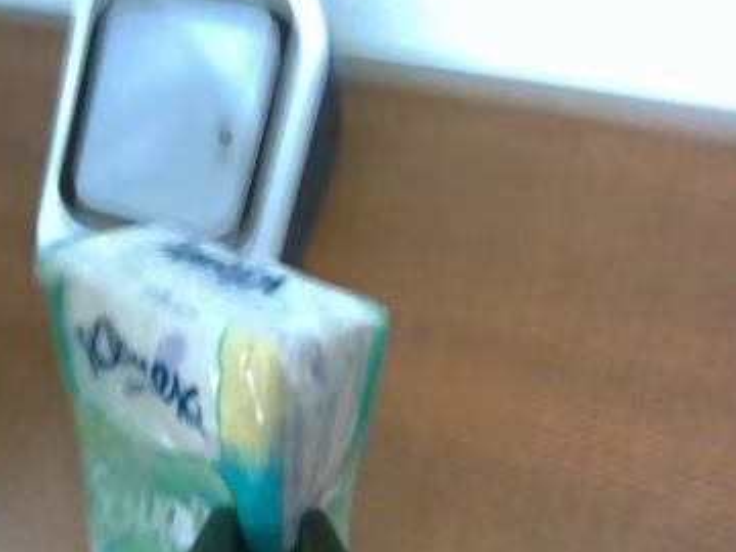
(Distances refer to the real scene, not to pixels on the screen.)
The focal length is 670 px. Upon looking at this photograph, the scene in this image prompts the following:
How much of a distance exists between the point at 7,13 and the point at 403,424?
28.8cm

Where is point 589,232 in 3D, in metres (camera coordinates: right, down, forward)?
(0.084, -0.017, 0.273)

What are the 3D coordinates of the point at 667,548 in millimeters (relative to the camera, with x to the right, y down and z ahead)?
(100, 93, 239)

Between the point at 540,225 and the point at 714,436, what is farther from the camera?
the point at 540,225

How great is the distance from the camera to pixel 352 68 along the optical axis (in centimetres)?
30.1

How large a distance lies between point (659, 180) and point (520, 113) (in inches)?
2.34

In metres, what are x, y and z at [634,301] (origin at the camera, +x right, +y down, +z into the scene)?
(0.098, 0.010, 0.264)

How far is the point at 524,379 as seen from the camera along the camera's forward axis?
0.258 metres

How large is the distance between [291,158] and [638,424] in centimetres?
15.5

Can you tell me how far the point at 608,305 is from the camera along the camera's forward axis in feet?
0.867

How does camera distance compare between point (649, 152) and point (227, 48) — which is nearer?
point (227, 48)

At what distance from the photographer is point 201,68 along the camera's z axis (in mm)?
209

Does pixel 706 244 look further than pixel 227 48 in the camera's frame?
Yes

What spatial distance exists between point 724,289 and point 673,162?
53 mm

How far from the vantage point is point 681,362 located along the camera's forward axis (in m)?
0.257

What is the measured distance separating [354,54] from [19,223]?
0.172 m

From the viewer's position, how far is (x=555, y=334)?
262mm

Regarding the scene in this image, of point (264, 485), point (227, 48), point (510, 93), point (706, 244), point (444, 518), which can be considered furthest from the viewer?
point (510, 93)

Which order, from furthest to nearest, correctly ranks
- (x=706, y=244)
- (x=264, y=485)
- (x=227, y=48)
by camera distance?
(x=706, y=244) > (x=227, y=48) > (x=264, y=485)

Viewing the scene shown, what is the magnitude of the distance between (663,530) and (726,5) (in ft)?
0.577

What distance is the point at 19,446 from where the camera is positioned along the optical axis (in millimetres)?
257

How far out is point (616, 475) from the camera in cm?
24.6

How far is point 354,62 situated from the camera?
302mm
